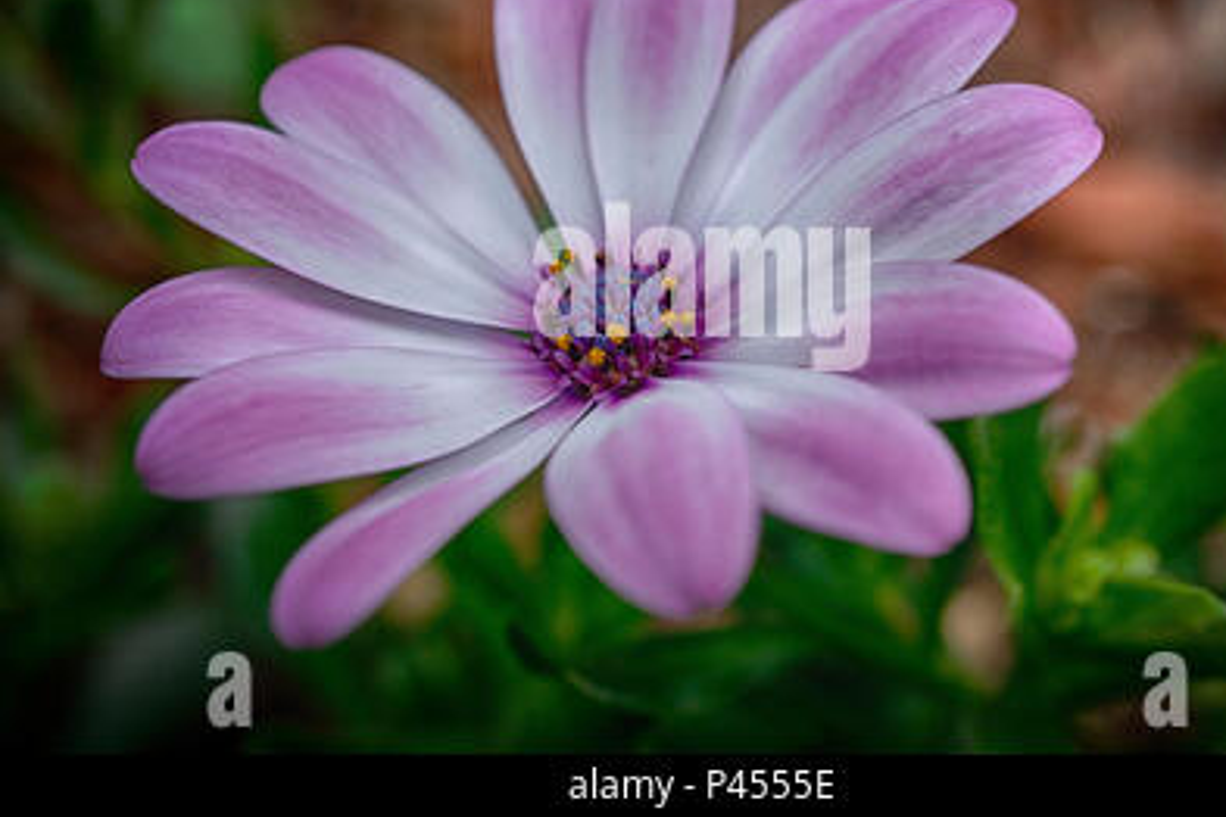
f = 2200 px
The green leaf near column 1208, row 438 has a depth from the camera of sixteen centimetres.
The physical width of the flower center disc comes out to one centimetre.
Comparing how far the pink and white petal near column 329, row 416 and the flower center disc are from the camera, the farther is the flower center disc.
